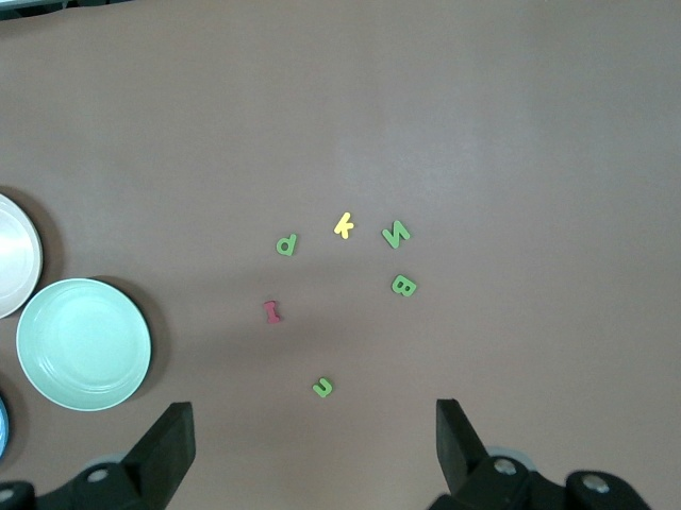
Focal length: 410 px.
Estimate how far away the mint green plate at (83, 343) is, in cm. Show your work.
Physical size ≈ 19.8 cm
Edges: (84, 278), (84, 410)
Size in the image = 410 - 278 = 132 px
Depth = focal length × physical size / size in the image = 410 × 19.8 / 132 = 61.5 cm
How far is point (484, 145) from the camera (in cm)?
56.8
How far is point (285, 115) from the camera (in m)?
0.574
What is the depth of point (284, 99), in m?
0.572
